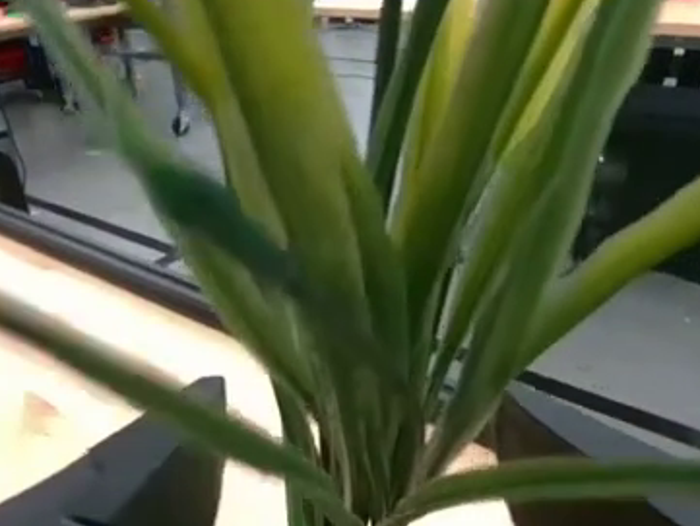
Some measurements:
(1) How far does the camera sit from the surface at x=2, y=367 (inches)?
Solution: 15.2
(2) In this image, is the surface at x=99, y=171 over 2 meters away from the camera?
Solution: Yes.
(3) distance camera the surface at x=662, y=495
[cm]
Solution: 6.9
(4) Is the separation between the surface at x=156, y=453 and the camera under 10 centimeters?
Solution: Yes.
